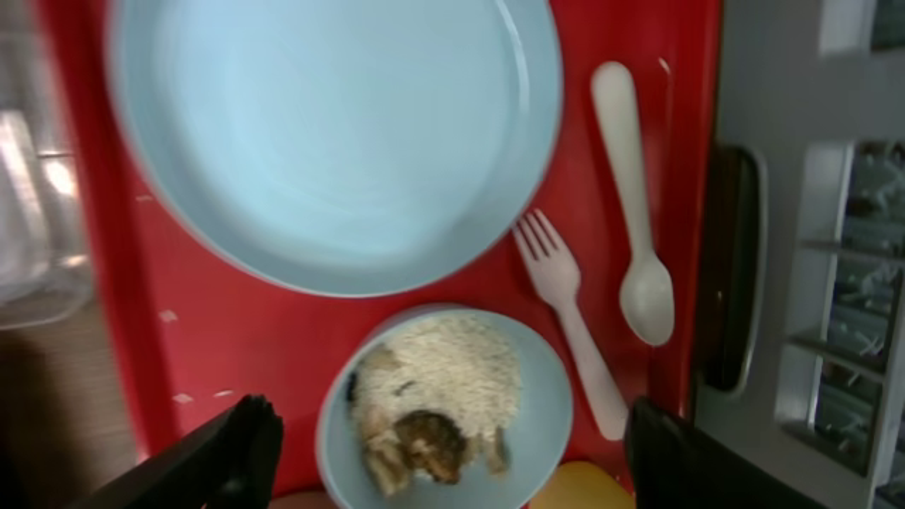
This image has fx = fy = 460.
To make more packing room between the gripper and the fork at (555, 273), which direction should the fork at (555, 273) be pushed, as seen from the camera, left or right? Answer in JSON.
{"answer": "right"}

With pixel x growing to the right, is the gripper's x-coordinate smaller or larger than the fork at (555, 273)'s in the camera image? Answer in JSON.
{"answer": "smaller"}

